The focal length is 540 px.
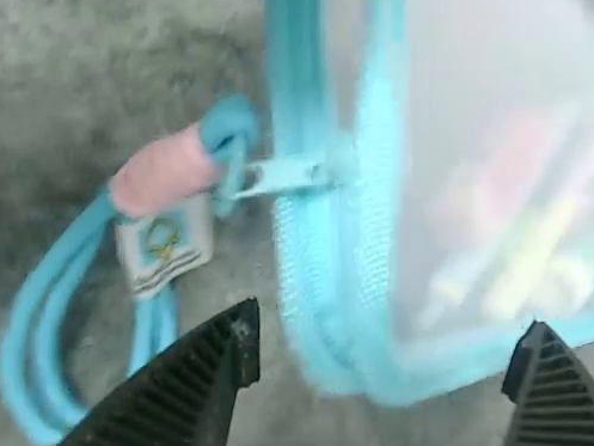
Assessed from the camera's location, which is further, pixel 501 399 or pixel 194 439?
pixel 501 399

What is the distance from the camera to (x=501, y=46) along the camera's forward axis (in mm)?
241

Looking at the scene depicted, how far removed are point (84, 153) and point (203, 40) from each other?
0.199 feet

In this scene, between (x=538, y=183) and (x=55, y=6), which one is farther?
(x=538, y=183)

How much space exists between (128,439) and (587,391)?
0.263 feet

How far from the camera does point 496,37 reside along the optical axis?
24.1 cm

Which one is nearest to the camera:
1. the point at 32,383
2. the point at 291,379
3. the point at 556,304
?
the point at 32,383

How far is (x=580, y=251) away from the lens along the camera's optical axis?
23.2 centimetres

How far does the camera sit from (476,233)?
220 millimetres

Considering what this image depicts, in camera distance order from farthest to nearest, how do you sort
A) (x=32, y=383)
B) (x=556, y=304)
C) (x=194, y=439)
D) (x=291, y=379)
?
(x=556, y=304), (x=291, y=379), (x=32, y=383), (x=194, y=439)

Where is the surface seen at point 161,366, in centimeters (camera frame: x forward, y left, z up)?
(10.3, 2.6, -2.8)

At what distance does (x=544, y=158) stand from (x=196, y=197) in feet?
0.499

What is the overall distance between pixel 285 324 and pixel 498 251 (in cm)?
9.6

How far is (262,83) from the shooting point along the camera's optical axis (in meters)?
0.205

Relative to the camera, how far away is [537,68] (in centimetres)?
24.8

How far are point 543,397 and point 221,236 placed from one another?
12.0cm

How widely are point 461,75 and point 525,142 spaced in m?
0.041

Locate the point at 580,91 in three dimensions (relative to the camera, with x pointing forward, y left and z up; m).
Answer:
(0.256, -0.135, 0.062)

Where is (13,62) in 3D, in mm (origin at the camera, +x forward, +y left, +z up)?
(179, 92, 52)

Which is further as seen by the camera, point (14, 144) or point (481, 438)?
point (481, 438)

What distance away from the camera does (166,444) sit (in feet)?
0.285

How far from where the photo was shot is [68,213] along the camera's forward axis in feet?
0.575

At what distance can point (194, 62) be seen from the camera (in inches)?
7.79
